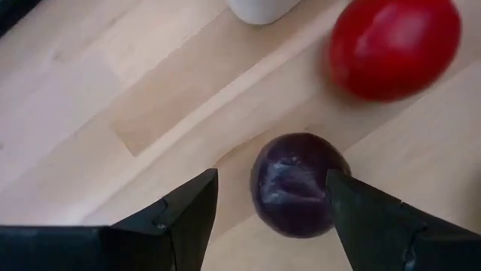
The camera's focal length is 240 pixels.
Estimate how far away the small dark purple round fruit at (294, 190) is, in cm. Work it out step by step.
True size ≈ 6.2 cm
Edge pixels: (280, 233), (313, 135)
Apparent size = √((313 − 280)² + (233 − 135)²) = 103 px
Distance from the camera = focal length × true size / apparent size = 240 × 6.2 / 103 = 14.4 cm
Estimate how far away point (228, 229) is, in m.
0.202
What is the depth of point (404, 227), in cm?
6.1
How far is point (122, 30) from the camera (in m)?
0.193
